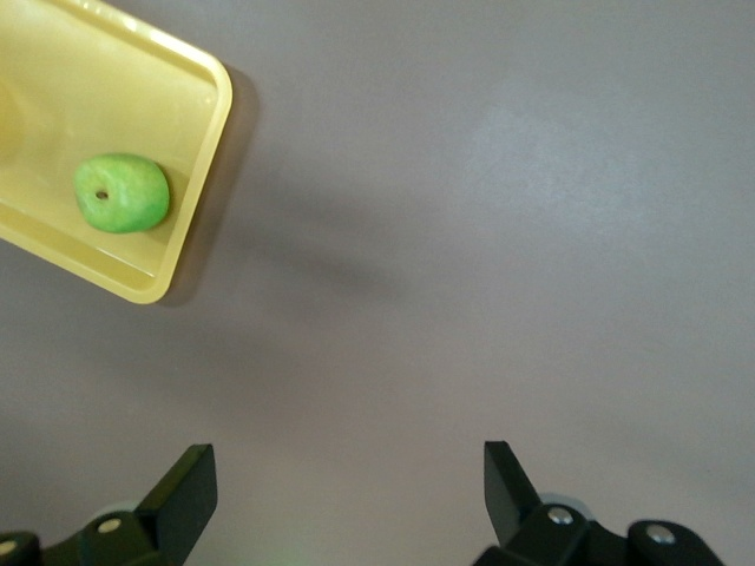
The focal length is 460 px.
Tell me how the hand must move, in its own frame, to be at the apple. I need it in inches. Answer: Left 9 inches, then up 4 inches, then forward 10 inches
